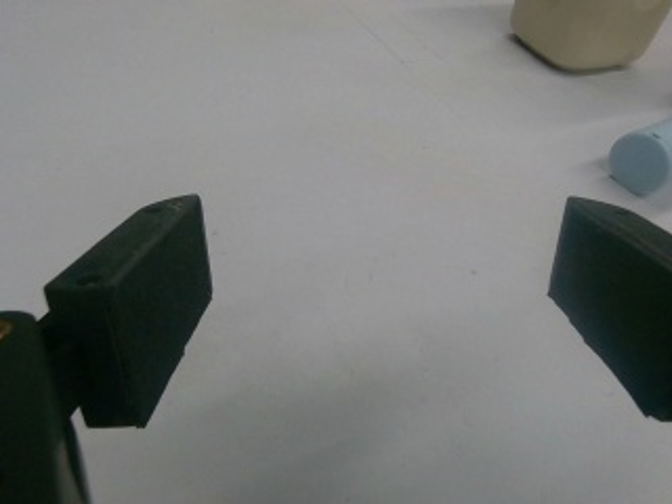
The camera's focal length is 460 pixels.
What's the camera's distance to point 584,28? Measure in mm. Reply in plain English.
The range from the camera to point 584,28 is 277 mm.

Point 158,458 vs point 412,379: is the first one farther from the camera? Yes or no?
No

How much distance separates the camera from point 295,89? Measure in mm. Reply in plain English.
In this image, the depth of point 295,89 is roughly 262 mm.

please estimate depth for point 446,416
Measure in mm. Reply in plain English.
The estimated depth of point 446,416 from the camera is 136 mm.

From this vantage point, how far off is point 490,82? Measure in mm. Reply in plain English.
As far as I can tell, point 490,82 is 288 mm from the camera.

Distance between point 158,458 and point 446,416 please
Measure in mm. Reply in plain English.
Straight-line distance, point 158,458 to point 446,416: 82 mm.

